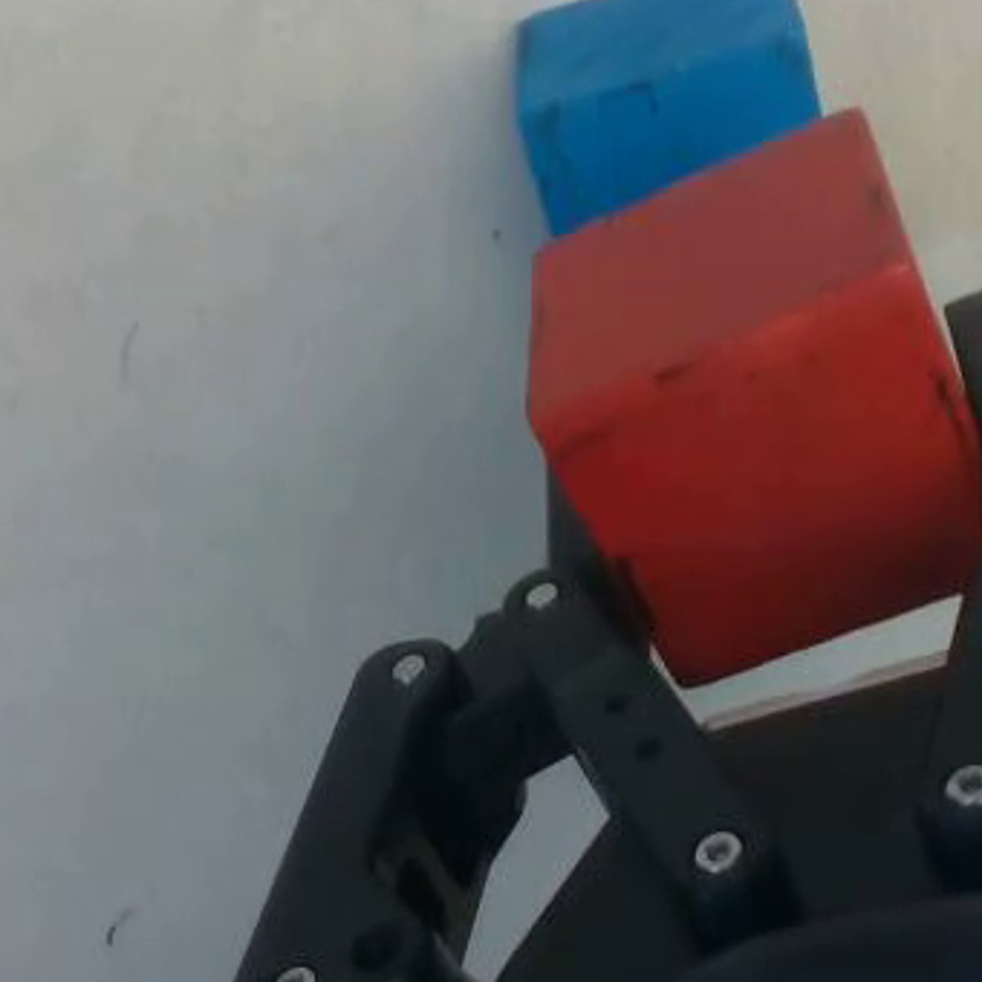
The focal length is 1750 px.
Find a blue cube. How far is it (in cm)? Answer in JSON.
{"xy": [657, 88], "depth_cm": 28.5}
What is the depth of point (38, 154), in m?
0.344
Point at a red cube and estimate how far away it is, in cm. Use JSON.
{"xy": [761, 437], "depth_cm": 19.1}
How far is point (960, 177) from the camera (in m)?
0.348
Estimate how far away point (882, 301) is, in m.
0.181
